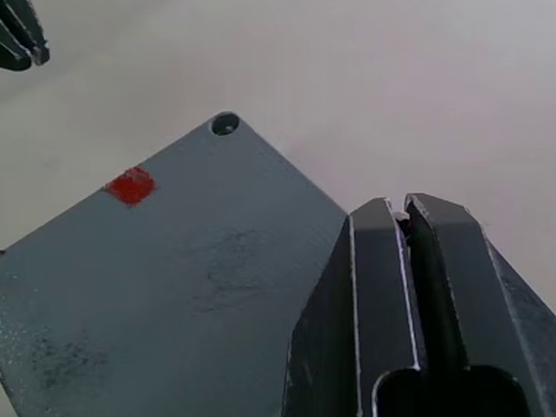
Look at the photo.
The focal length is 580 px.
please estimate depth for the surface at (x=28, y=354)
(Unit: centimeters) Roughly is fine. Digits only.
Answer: 12
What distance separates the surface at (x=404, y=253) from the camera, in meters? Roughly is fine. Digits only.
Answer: 0.08
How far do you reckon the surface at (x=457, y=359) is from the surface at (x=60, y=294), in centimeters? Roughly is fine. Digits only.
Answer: 9
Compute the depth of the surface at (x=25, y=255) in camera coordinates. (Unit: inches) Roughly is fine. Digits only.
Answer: 5
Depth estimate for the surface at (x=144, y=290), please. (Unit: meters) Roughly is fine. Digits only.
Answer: 0.12
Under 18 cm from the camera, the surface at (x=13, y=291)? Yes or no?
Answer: yes
